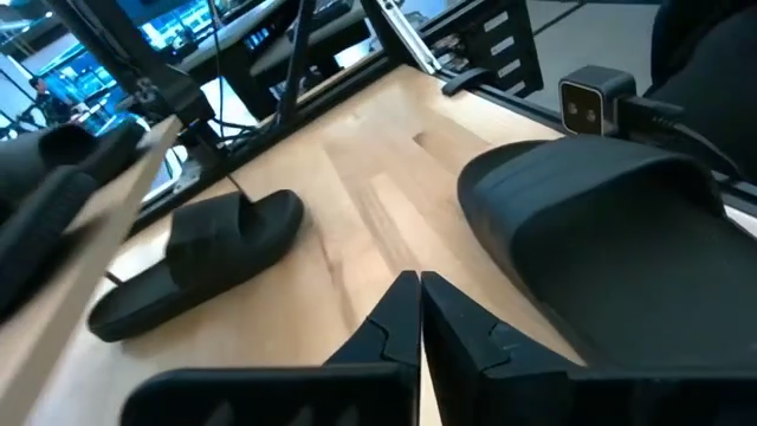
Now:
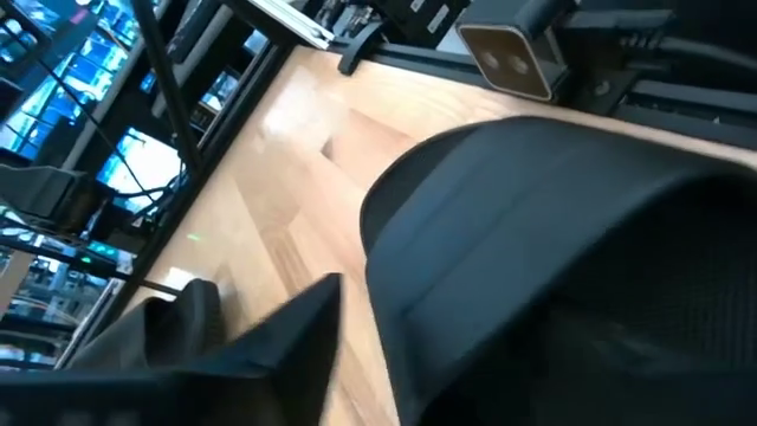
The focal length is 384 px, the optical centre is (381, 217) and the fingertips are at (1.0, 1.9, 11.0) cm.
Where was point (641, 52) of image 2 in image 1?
[662, 128]
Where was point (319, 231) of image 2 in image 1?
[401, 186]
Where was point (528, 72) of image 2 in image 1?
[594, 121]
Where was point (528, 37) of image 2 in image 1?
[604, 99]
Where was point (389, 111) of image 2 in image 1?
[478, 126]
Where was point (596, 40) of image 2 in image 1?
[640, 114]
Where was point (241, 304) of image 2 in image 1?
[314, 222]
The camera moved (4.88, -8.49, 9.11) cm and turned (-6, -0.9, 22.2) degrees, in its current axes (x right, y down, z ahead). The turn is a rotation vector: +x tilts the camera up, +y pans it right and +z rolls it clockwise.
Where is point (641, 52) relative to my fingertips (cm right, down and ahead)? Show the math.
In image 1: (662, 128)
Lens distortion: small
With the camera's turn undone = (662, 128) rotated by (6, 0.9, -22.2) degrees = (619, -24)
Disparity in y = -24 - 52 = -76 px
Pixels from centre = -24 - 217 = -241 px
Depth = (focal length * move down - pixels from centre * move ahead) / disparity = (384 * (-8.49) - (-241) * 9.11) / (-76) = (-3260.16 - (-2195.51)) / (-76) = -1064.65 / (-76) = 14.0 cm
Right of the camera = (x - centre x) * depth / focal length = (641 - 381) * 14.0 / 384 = 9.5 cm
Down from the camera = (y - centre y) * depth / focal length = (52 - 217) * 14.0 / 384 = -6.0 cm
From the fingertips = (right, down, depth) - fingertips = (9.5, -6.0, 14.0) - (1.0, 1.9, 11.0) = (8.5, -7.9, 3.0) cm
Between the fingers? no
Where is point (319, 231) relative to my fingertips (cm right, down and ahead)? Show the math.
In image 1: (401, 186)
Lens distortion: small
With the camera's turn undone = (401, 186) rotated by (6, 0.9, -22.2) degrees = (386, 139)
Disparity in y = 139 - 231 = -92 px
Pixels from centre = 139 - 217 = -78 px
Depth = (focal length * move down - pixels from centre * move ahead) / disparity = (384 * (-8.49) - (-78) * 9.11) / (-92) = (-3260.16 - (-710.58)) / (-92) = -2549.58 / (-92) = 27.7 cm
Right of the camera = (x - centre x) * depth / focal length = (319 - 381) * 27.7 / 384 = -4.5 cm
Down from the camera = (y - centre y) * depth / focal length = (231 - 217) * 27.7 / 384 = 1.0 cm
From the fingertips = (right, down, depth) - fingertips = (-4.5, 1.0, 27.7) - (1.0, 1.9, 11.0) = (-5.5, -0.9, 16.7) cm
Between the fingers? no
